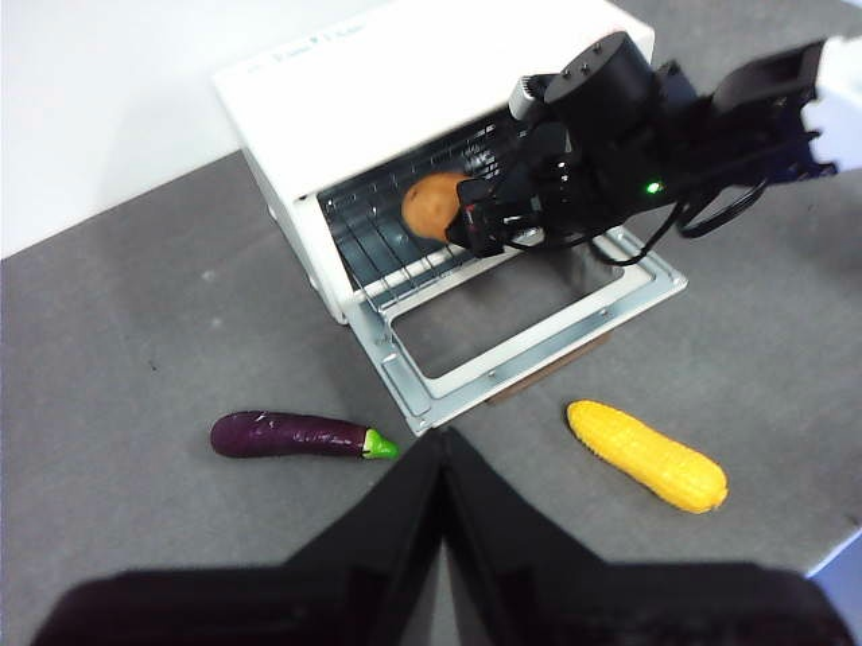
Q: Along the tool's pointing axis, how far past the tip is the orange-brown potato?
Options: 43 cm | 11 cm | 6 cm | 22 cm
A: 43 cm
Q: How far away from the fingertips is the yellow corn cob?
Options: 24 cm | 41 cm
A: 41 cm
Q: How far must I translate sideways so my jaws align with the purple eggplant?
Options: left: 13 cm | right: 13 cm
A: left: 13 cm
